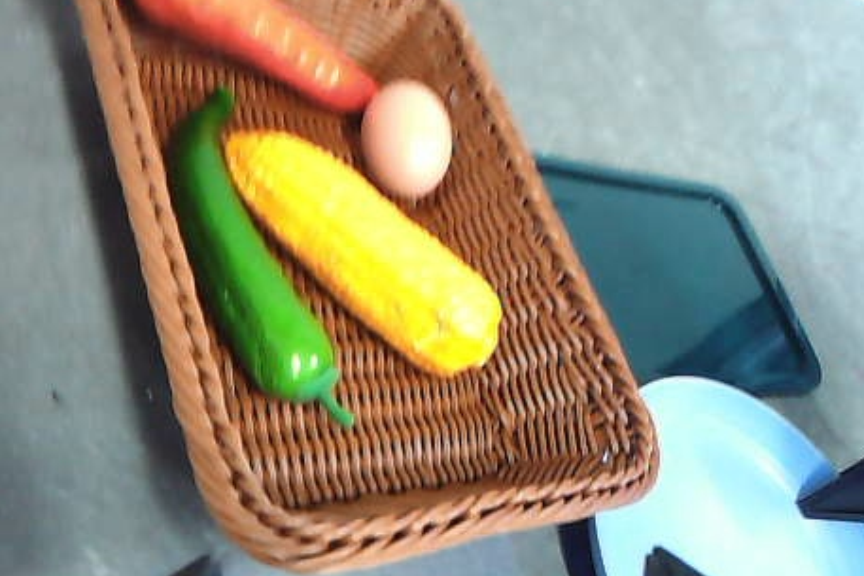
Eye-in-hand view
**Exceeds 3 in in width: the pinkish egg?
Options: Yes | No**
No

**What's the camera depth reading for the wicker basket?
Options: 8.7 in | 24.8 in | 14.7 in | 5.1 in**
14.7 in

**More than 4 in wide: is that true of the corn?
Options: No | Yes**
No

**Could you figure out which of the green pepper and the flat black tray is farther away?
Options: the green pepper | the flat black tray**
the flat black tray

